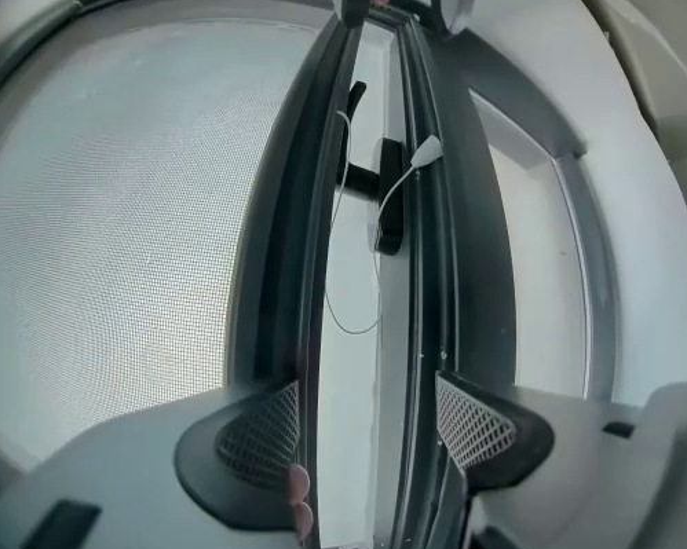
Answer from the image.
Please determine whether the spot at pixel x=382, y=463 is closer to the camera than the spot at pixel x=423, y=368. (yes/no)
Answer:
no
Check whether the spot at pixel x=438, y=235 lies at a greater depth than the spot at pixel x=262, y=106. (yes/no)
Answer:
no
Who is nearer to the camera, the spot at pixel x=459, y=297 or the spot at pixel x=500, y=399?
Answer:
spot at pixel x=500, y=399
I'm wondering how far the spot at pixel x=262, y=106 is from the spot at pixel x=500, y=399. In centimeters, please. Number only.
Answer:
30.1
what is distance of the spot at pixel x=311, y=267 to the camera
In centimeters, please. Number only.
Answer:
12.3
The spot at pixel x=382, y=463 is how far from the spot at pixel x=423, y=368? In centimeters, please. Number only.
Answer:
11.1
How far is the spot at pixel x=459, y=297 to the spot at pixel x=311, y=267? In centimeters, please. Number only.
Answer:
9.1
